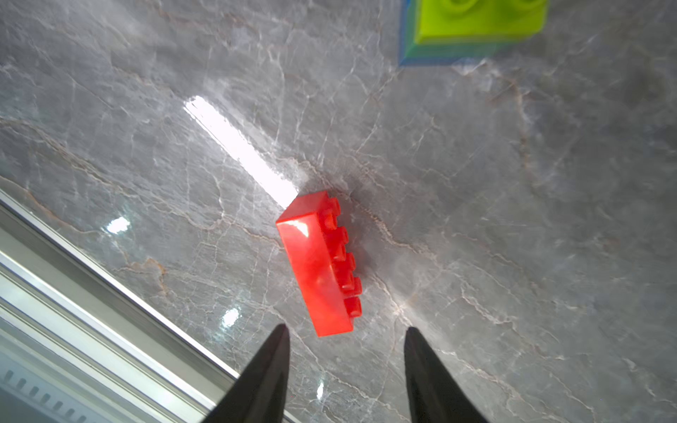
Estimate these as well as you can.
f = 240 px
Q: What's the z-distance of the red brick seen at (x=316, y=263) from the camera?
A: 10.7 cm.
Q: Quick one: point (x=398, y=347) or point (x=539, y=177), which is farther out from the camera?
A: Point (x=398, y=347).
Q: How far is the aluminium rail seen at (x=91, y=292) from where the picture was taken?
A: 16.9 cm.
Q: Can you tell how far point (x=69, y=330) is from the camera?
A: 17.8 cm.
Q: How far away does point (x=164, y=116) sit from the point where this was shot?
A: 12.4 cm.
Q: Report the depth value at point (x=252, y=171).
A: 13.0 cm.
Q: Can you tell how far point (x=366, y=148) is from the camera?
A: 12.2 cm.
